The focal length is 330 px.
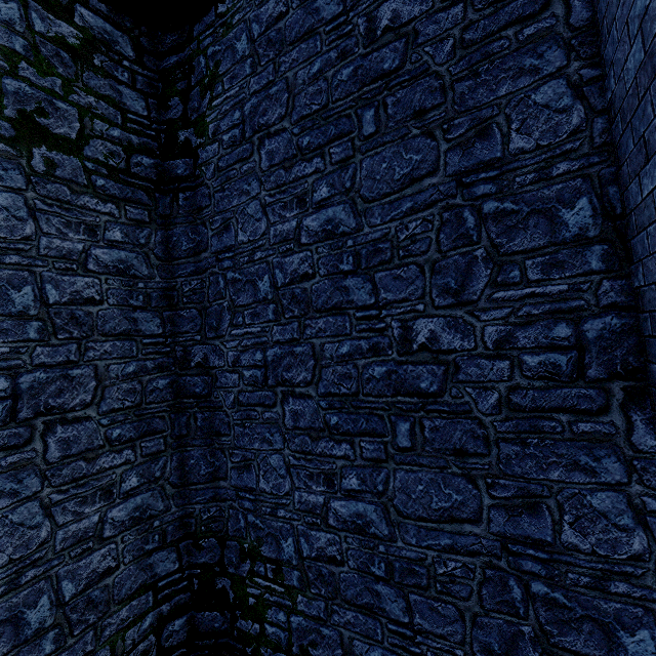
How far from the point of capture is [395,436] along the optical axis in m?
3.60

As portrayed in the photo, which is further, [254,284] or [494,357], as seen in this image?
[254,284]

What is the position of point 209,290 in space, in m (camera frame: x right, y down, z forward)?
(-1.84, -0.58, 5.10)

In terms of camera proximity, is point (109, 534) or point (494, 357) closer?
point (494, 357)

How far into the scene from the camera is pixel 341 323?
3928 mm

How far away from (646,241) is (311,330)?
3.12 metres

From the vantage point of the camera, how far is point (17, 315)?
146 inches

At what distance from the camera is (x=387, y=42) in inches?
143

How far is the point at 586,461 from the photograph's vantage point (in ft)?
9.04

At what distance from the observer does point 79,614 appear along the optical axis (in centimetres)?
390

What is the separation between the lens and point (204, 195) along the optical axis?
516cm

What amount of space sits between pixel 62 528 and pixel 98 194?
14.1 ft

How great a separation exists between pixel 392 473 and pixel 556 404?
1757 millimetres

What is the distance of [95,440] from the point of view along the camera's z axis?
425 cm

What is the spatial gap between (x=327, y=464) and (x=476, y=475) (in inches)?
66.7

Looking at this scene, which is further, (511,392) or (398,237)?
(398,237)

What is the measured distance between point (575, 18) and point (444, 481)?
4311mm

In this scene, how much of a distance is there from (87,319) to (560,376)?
17.7ft

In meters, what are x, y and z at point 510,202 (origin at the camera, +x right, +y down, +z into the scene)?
(1.69, -1.16, 3.03)

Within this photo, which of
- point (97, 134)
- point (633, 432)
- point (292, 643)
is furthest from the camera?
point (97, 134)

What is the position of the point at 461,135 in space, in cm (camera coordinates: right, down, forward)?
(132, -190, 324)

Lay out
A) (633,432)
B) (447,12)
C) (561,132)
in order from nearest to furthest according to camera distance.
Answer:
(633,432), (561,132), (447,12)

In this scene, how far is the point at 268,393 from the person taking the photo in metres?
4.51
